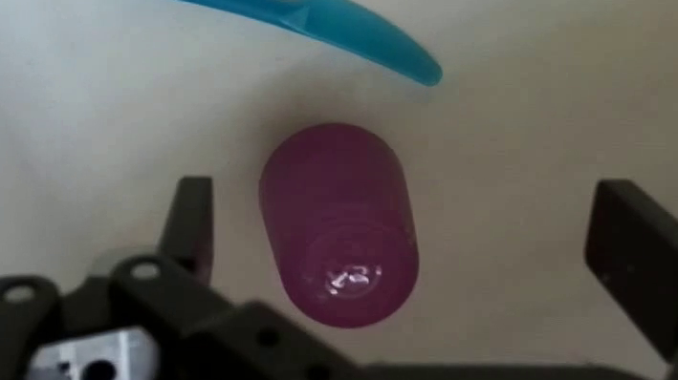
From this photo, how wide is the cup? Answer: ~63 mm
